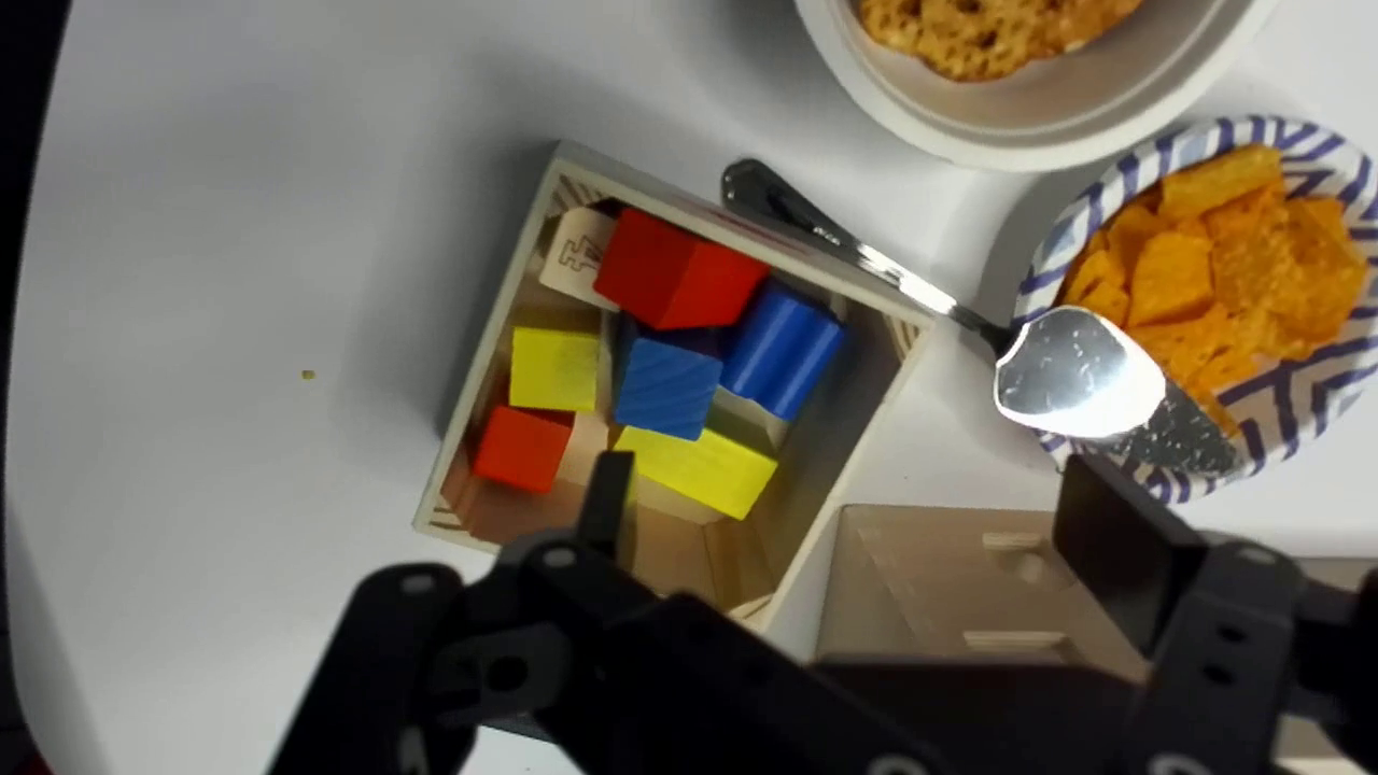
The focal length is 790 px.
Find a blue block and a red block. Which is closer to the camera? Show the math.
Blue block: pixel (787, 337), depth ~ 27.9 cm
Red block: pixel (682, 281), depth ~ 23.9 cm
Compare the depths: 23.9 < 27.9
Answer: red block
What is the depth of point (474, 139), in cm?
27.6
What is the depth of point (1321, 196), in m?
0.29
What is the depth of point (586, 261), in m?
0.27
